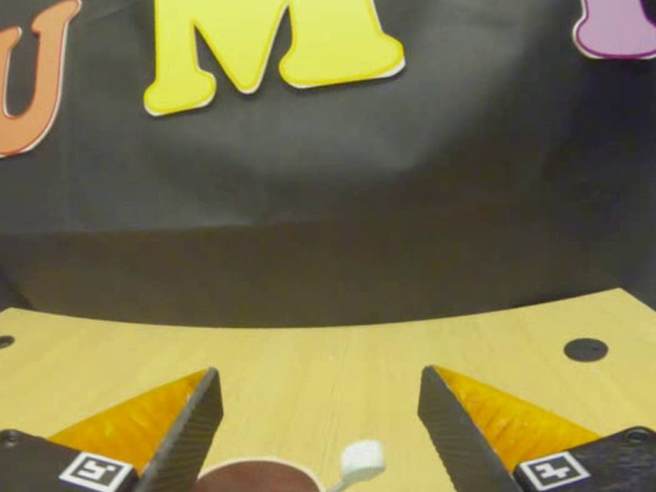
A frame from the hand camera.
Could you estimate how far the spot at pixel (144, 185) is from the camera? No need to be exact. 20 in
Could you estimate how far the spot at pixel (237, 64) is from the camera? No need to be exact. 18 in
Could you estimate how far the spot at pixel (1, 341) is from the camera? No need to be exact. 20 in
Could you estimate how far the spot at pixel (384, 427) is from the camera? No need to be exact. 14 in
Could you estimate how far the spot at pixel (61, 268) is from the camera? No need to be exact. 23 in
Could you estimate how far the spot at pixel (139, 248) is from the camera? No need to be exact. 21 in
